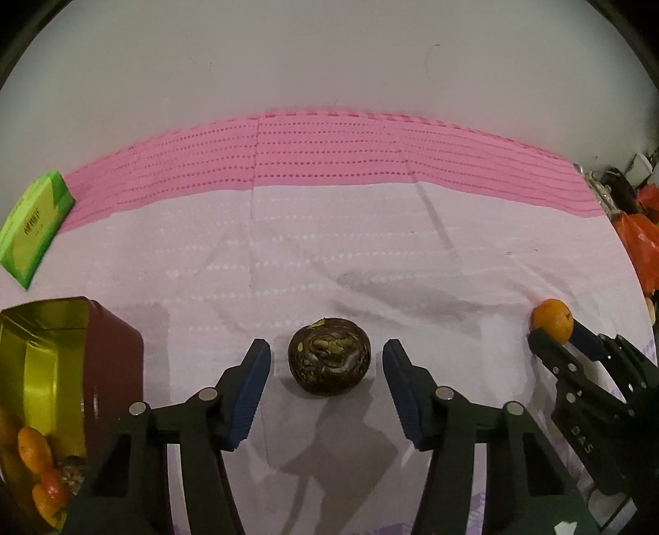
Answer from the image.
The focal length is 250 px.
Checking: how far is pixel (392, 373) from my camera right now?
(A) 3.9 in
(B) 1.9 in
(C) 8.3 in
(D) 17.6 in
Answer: (A)
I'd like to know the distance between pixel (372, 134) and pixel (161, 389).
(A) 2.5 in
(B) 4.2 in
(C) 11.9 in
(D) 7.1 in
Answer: (C)
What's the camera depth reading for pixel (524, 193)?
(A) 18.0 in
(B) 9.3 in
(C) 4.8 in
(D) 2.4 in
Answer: (B)
